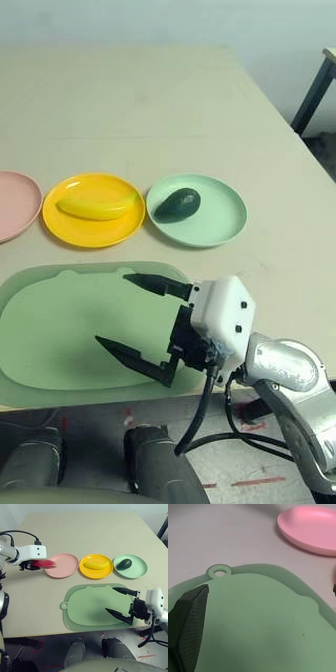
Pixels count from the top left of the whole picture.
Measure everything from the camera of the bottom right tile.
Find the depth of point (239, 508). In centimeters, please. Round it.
49 cm
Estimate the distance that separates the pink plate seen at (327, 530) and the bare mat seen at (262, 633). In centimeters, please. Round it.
29 cm
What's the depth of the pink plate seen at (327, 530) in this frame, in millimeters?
434 mm
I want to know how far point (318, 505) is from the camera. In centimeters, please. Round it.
54 cm
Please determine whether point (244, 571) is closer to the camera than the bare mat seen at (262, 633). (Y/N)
N
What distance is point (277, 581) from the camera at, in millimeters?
306 mm
